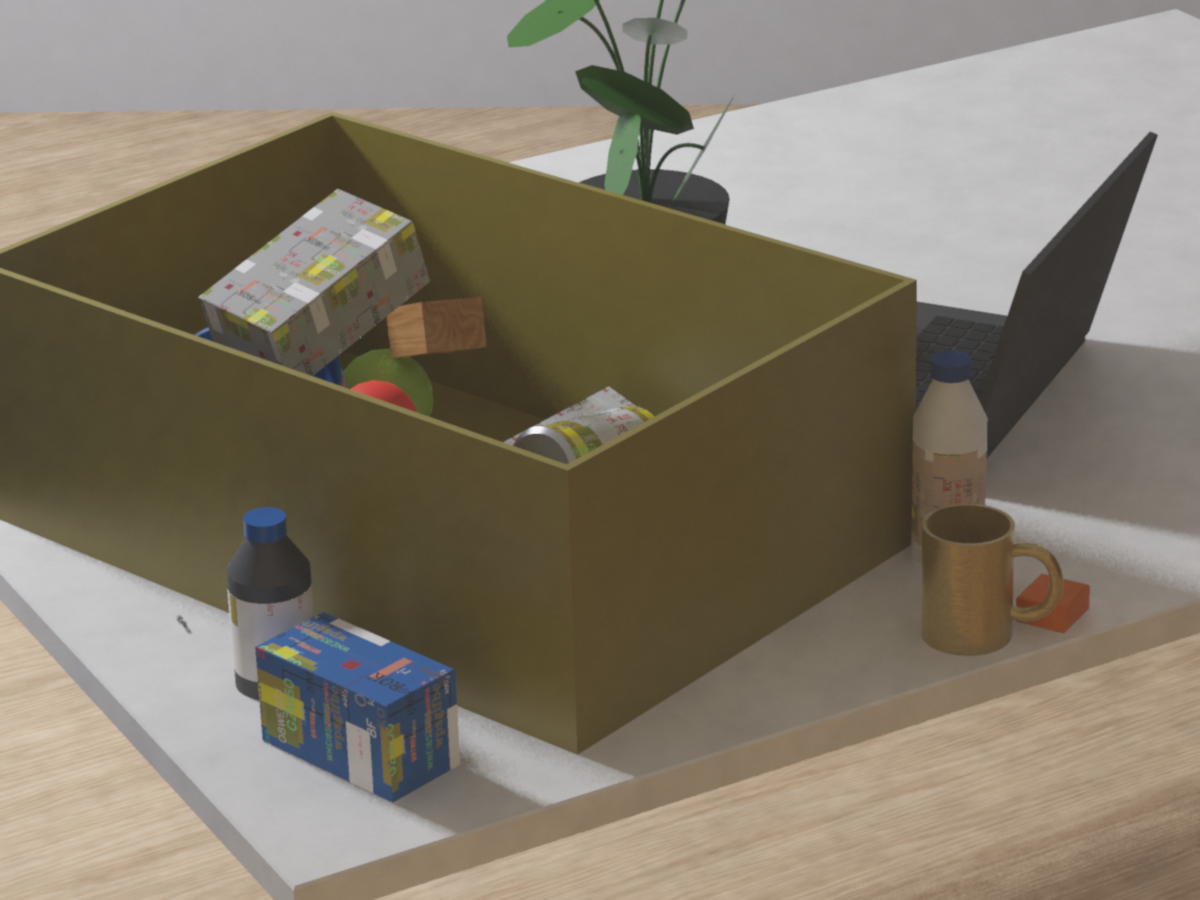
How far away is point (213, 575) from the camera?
274.5cm

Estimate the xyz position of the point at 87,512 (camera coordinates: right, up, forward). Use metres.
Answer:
(-0.393, -0.048, 2.820)

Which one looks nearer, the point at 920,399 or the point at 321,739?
the point at 321,739

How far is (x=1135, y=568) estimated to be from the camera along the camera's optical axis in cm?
277.5

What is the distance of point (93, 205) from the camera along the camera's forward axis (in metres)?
5.322

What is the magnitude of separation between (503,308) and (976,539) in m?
0.517

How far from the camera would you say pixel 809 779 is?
12.551 feet

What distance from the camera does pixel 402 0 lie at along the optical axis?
557.3 centimetres

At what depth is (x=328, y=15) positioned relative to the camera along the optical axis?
5588 millimetres

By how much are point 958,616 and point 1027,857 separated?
108.4cm

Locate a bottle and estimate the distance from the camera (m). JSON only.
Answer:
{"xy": [265, 591], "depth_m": 2.589}

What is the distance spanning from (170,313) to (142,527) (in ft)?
0.862

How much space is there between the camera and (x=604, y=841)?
372.7cm

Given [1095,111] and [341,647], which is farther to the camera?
[1095,111]

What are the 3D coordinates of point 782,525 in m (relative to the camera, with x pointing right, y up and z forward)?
(0.133, -0.055, 2.672)

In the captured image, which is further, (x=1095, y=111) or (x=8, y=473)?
(x=1095, y=111)

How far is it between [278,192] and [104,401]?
0.353m

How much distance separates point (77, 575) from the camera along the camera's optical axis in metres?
2.810
